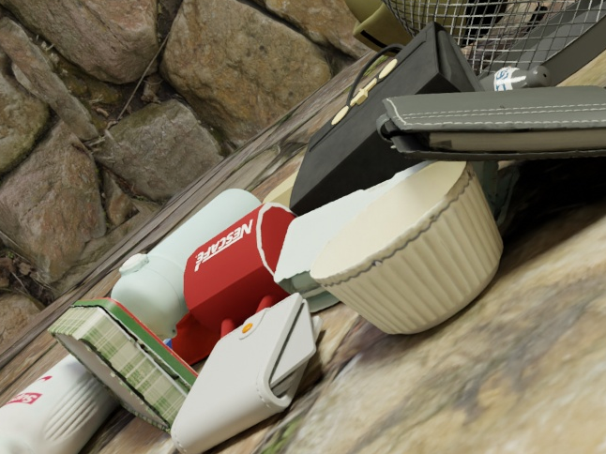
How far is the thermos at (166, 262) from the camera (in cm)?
82.5
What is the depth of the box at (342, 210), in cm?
62.8
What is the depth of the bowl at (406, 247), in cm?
51.4
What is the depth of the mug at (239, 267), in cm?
74.0
